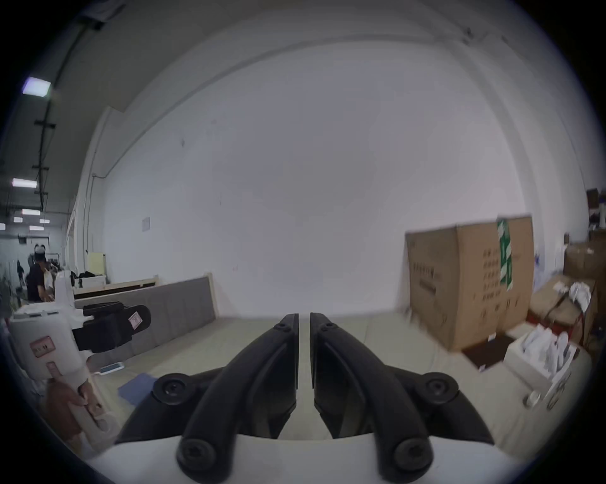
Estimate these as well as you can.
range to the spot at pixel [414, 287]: 3.2 ft
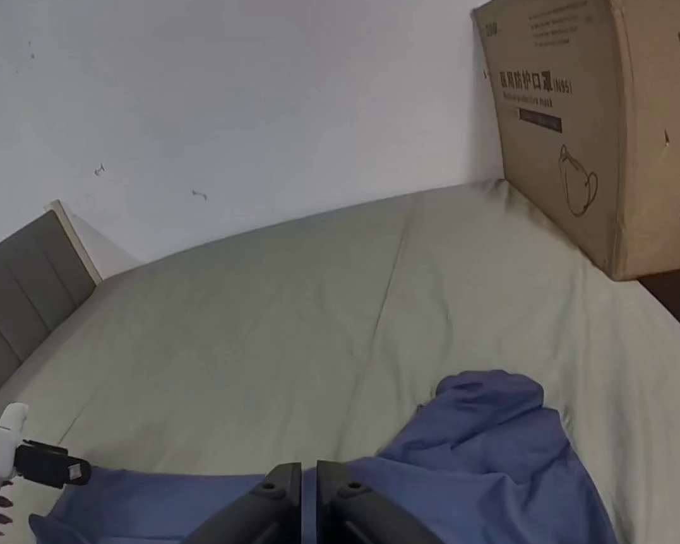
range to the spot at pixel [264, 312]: 2.1 ft
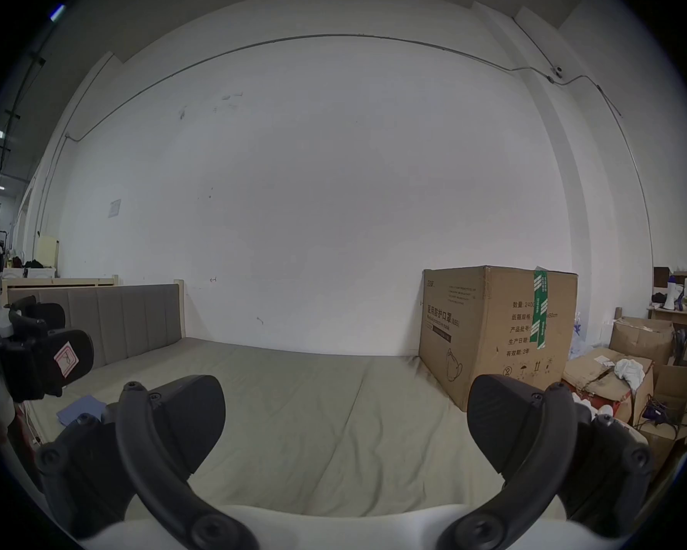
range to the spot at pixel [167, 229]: 4.0 ft
